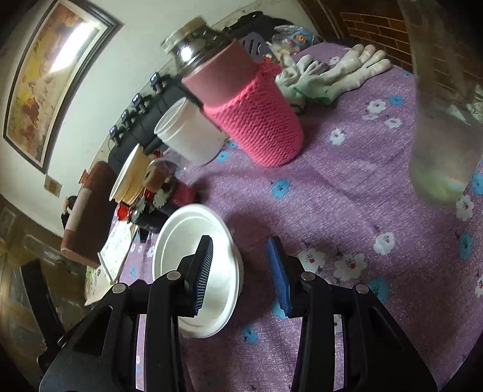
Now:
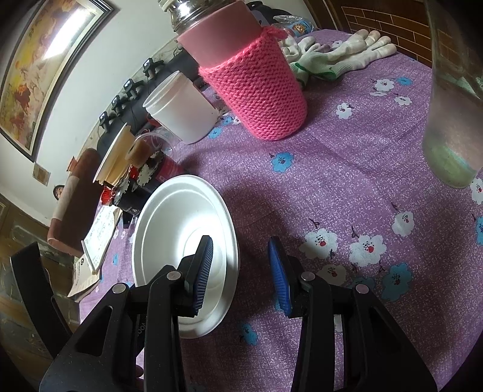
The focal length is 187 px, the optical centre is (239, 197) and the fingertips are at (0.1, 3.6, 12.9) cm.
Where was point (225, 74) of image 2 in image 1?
[226, 115]
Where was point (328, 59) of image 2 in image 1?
[325, 81]
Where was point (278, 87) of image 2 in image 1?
[274, 123]
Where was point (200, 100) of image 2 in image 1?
[207, 126]
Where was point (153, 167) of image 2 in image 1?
[167, 191]
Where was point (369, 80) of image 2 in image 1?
[362, 102]
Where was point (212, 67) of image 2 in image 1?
[215, 107]
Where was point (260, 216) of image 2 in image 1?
[261, 237]
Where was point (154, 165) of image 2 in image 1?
[168, 189]
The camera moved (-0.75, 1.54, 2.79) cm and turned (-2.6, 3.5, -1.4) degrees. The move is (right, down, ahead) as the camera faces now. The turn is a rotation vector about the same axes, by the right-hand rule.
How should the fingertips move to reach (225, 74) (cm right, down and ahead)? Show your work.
Match in image 1: (226, 115)
Lens distortion: too large to triangulate
Depth ≈ 12.0 cm
Right of the camera ≈ -1.0 cm
Down from the camera ≈ -9.5 cm
Offset = (right, down, depth) - fingertips = (-1.0, -9.5, 12.0) - (0.1, 3.6, 12.9) = (-1.1, -13.1, -0.9) cm
Would the fingertips close on that exact spot? no
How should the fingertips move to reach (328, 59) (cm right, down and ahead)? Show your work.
Match in image 1: (325, 81)
Lens distortion: too large to triangulate
Depth ≈ 17.4 cm
Right of the camera ≈ 11.8 cm
Down from the camera ≈ -18.2 cm
Offset = (right, down, depth) - fingertips = (11.8, -18.2, 17.4) - (0.1, 3.6, 12.9) = (11.7, -21.8, 4.5) cm
Would the fingertips close on that exact spot? no
